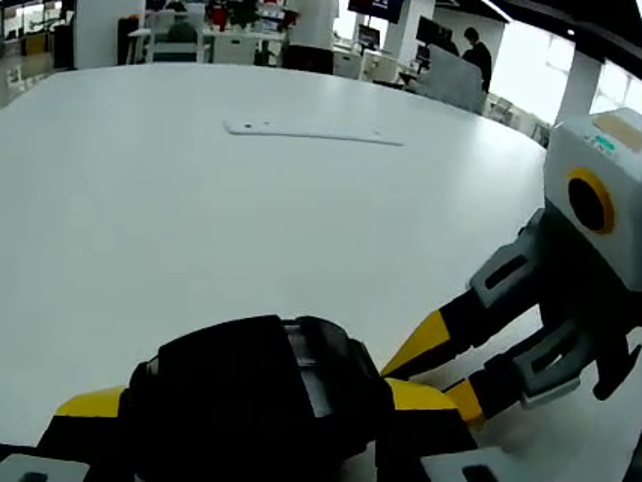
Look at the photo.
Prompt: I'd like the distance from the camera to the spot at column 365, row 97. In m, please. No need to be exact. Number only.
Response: 0.78

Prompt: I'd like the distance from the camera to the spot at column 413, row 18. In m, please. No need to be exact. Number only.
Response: 5.35

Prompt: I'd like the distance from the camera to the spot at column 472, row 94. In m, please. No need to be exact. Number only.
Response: 1.66

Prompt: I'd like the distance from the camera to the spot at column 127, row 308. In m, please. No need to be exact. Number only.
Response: 0.16

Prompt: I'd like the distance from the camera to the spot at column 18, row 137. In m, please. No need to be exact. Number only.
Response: 0.28

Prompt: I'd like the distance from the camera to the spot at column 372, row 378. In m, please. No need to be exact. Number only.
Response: 0.10

